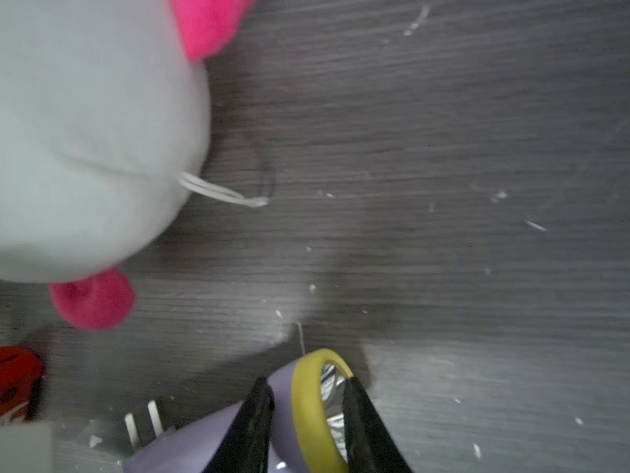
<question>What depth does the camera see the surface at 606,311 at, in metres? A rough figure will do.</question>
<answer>Depth: 0.10m.</answer>
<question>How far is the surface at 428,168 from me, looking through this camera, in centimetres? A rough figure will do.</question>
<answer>It's about 11cm away.</answer>
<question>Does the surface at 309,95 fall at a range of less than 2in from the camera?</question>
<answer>Nope</answer>
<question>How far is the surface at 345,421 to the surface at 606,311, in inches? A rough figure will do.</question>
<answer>About 4in apart.</answer>
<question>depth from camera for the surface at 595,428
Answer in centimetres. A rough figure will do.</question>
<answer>Depth: 11cm.</answer>
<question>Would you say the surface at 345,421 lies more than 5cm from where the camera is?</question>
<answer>Yep</answer>
